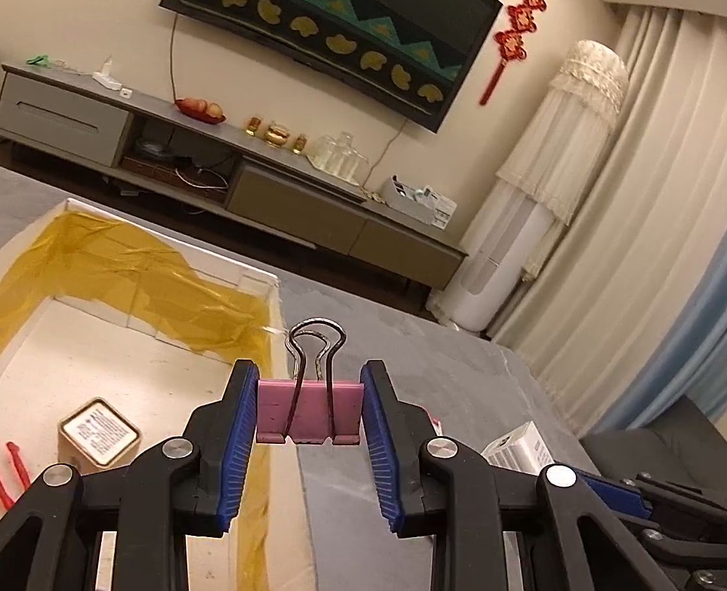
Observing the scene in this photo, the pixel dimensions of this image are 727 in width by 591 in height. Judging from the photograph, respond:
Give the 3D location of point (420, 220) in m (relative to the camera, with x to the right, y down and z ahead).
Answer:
(0.300, -0.384, 2.055)

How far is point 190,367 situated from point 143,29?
1.681 meters

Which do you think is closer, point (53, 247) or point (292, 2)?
point (53, 247)

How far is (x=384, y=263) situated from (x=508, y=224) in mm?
671

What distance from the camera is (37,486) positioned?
5.4cm

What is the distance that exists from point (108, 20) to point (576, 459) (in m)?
2.178

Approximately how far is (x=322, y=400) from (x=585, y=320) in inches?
80.87

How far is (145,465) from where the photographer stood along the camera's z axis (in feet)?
0.226

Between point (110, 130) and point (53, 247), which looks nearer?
point (53, 247)

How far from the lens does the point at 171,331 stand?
0.381 metres

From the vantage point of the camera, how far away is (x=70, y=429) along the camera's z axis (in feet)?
0.655

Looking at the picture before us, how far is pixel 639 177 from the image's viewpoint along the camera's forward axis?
166.1cm

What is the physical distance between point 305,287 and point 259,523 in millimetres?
482

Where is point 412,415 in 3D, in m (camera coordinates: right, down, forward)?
(0.012, 0.029, 0.096)

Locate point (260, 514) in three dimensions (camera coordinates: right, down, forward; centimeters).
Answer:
(-6.0, 13.9, 22.1)

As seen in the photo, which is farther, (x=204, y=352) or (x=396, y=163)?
(x=396, y=163)

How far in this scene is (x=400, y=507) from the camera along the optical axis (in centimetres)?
7.1

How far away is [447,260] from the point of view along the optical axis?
6.430 feet

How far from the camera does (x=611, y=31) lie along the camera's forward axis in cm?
186.7

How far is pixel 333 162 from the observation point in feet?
5.718

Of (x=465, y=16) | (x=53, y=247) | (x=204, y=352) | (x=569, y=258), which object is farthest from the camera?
(x=569, y=258)

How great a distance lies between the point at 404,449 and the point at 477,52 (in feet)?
6.782

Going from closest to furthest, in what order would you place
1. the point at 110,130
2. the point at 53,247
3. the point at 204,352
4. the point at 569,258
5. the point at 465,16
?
the point at 53,247, the point at 204,352, the point at 110,130, the point at 465,16, the point at 569,258
